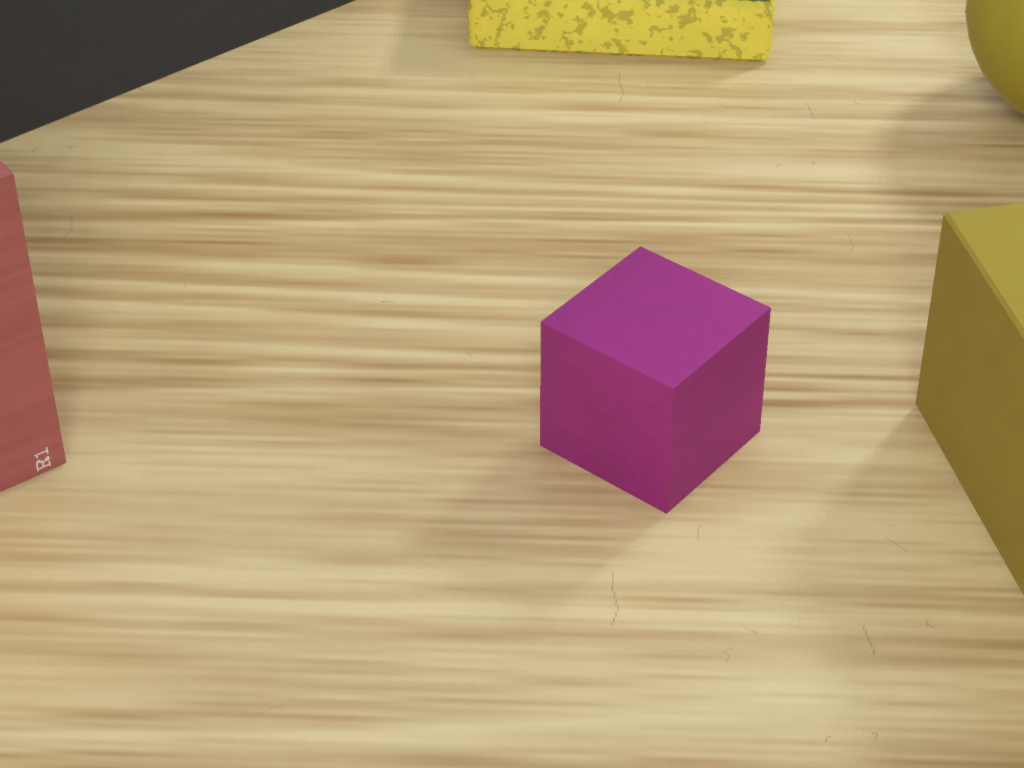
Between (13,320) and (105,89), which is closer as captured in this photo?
(13,320)

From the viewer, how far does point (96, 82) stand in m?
0.601

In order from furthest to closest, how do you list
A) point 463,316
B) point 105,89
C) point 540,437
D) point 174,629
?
point 105,89 → point 463,316 → point 540,437 → point 174,629

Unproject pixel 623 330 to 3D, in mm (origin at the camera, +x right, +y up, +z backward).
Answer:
(24, 11, -469)

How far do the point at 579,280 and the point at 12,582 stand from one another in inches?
6.34

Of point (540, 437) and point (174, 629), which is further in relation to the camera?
point (540, 437)

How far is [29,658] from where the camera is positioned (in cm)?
44.4

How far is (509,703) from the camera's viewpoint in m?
0.434

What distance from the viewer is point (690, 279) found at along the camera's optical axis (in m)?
0.482

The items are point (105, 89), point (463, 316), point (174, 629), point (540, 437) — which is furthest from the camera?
point (105, 89)

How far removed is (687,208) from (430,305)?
0.077 meters

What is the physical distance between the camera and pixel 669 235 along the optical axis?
55.6 centimetres

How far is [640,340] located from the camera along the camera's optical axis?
0.466 meters

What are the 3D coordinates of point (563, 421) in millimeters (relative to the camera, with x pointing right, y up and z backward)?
(11, -8, -484)

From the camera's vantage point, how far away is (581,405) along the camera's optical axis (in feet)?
1.563

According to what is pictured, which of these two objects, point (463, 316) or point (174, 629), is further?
point (463, 316)

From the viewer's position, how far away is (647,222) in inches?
22.05

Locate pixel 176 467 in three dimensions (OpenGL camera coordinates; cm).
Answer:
(-7.5, -1.9, -48.9)

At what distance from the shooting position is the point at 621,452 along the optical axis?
47.6cm

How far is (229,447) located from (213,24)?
0.170 m

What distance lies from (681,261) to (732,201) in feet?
0.098

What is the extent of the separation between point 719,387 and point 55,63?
0.731 ft

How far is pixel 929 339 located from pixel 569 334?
8.4 centimetres
